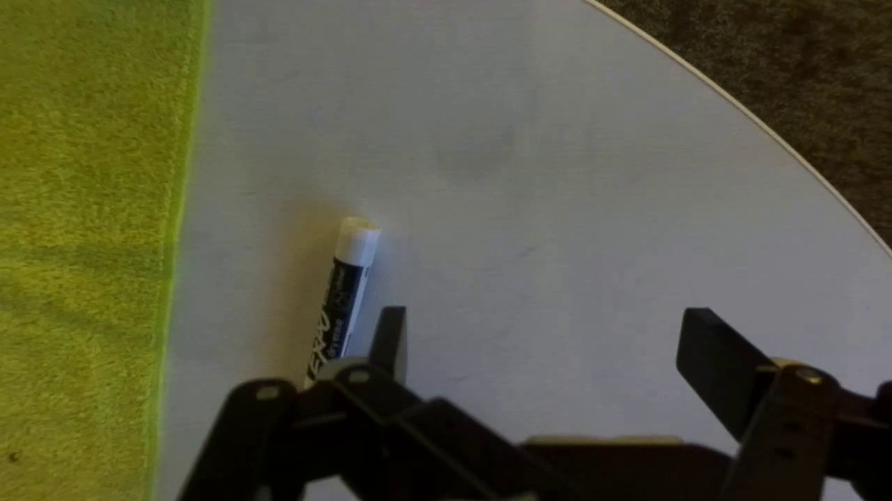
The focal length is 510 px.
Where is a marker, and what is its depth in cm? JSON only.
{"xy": [341, 303], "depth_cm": 24.0}
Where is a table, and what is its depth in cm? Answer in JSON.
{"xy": [529, 138], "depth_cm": 23.2}
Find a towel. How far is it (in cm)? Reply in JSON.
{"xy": [83, 243], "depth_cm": 25.0}
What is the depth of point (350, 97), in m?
0.23
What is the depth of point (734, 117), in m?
0.23
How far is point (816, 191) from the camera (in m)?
0.23
